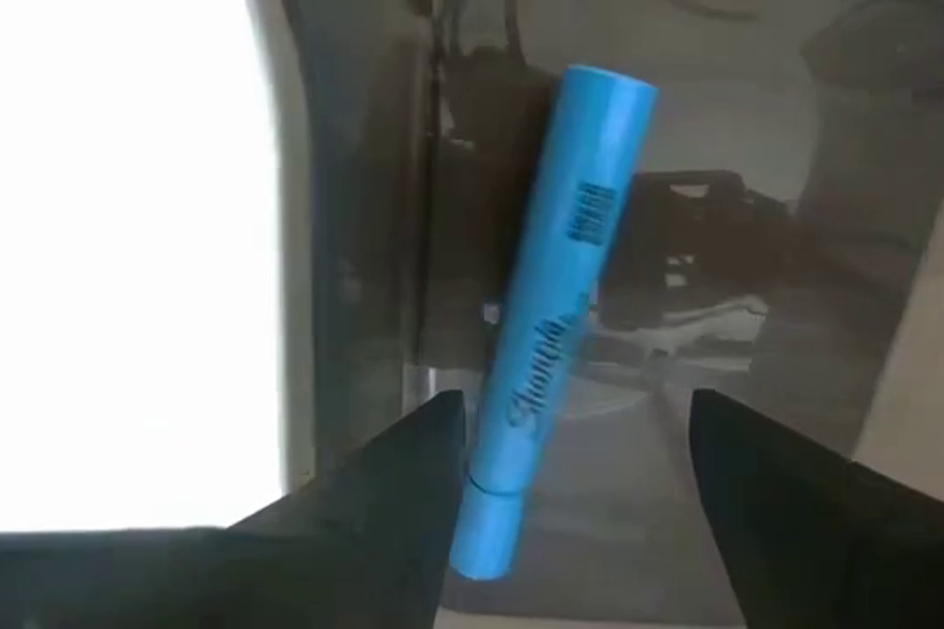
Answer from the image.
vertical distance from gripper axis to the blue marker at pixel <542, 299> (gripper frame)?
Up 0.020 m.
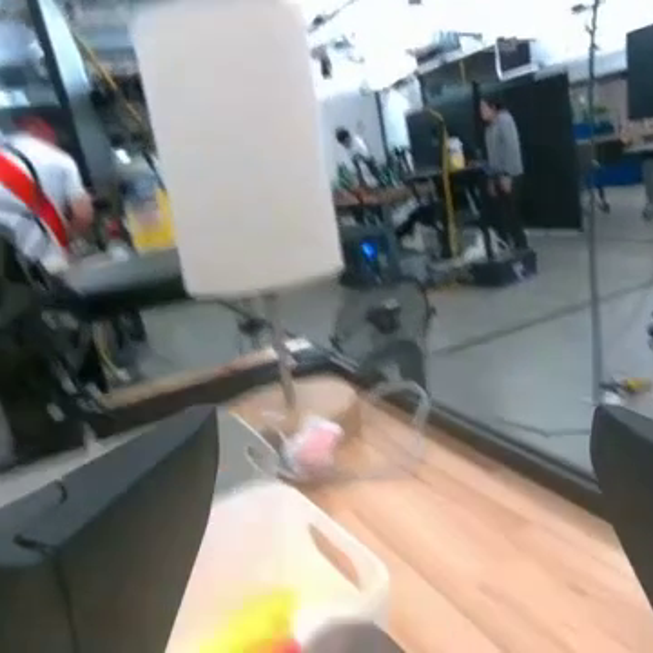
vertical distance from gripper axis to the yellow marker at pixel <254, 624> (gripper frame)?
Down 0.232 m.
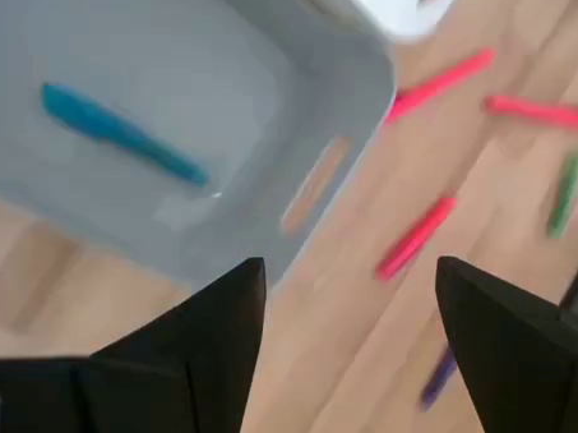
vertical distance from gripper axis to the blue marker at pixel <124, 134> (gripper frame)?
Up 0.017 m.
